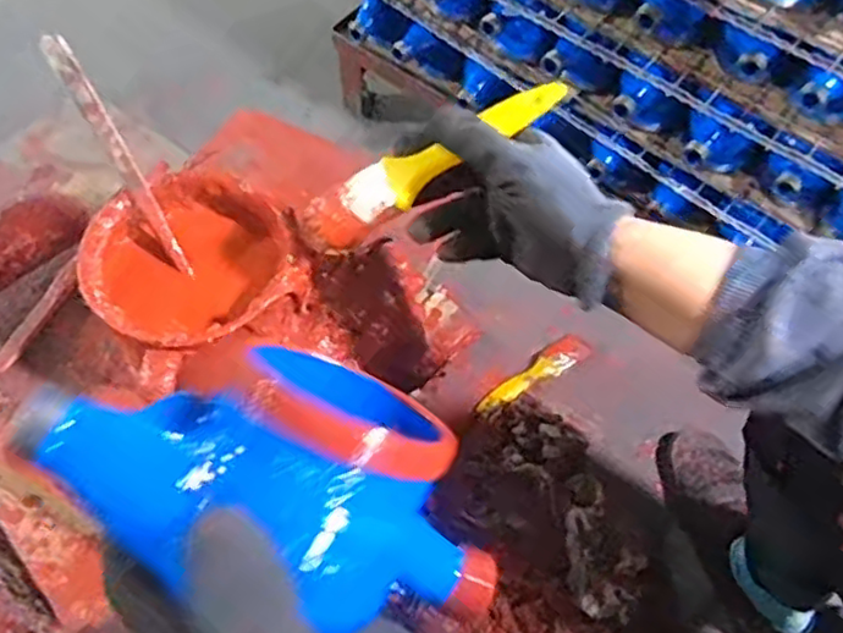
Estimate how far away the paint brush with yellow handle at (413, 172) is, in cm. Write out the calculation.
Opposite edges: (313, 244), (559, 80)
True span ~ 18.2 cm
Span in the image = sqrt((559 - 313)**2 + (244 - 80)**2) = 296 px
Focal length ~ 760 px
Depth = focal length * true span / span in the image = 760 * 18.2 / 296 = 46.7 cm
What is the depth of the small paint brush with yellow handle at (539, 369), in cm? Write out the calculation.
Opposite edges: (476, 413), (583, 340)
True span ~ 16.2 cm
Span in the image = sqrt((583 - 476)**2 + (413 - 340)**2) = 130 px
Depth = focal length * true span / span in the image = 760 * 16.2 / 130 = 94.7 cm
